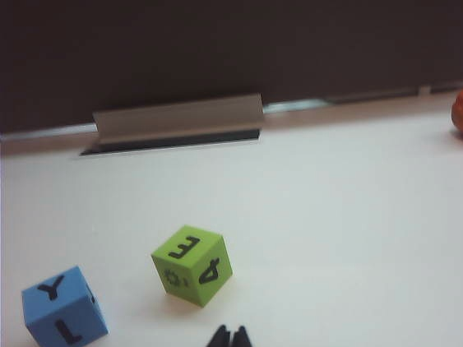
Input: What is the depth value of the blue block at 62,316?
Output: roughly 0.318 meters
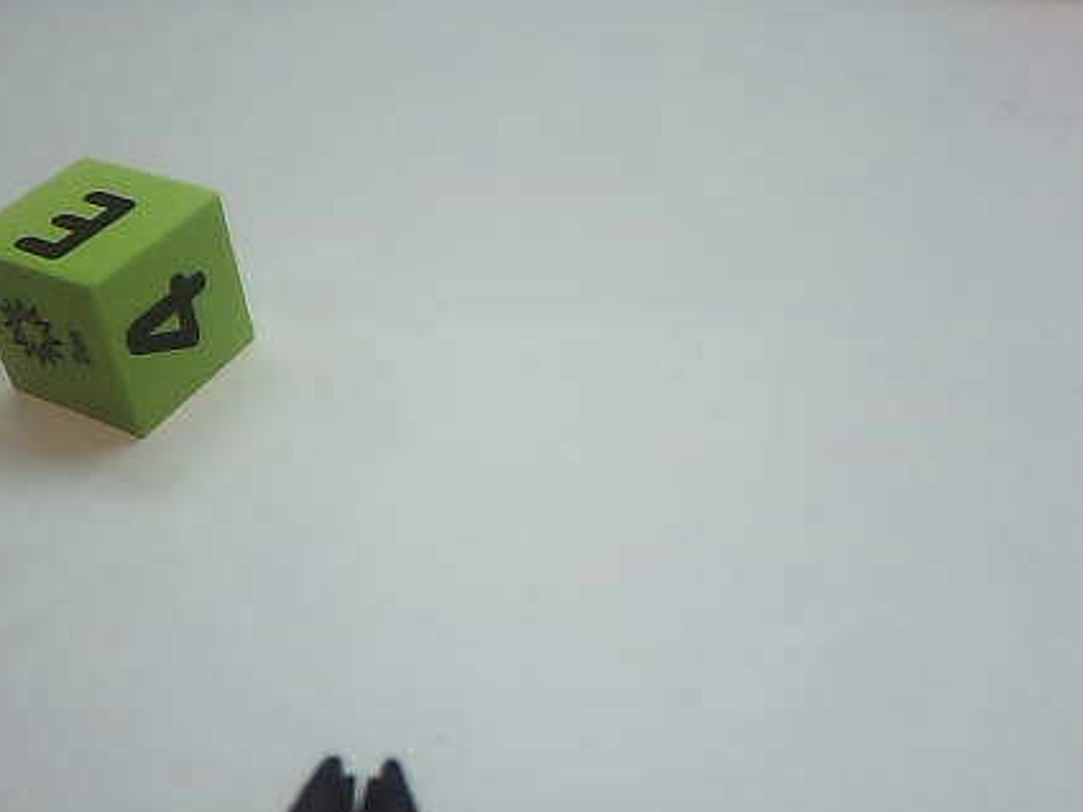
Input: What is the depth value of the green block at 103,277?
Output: roughly 0.288 meters
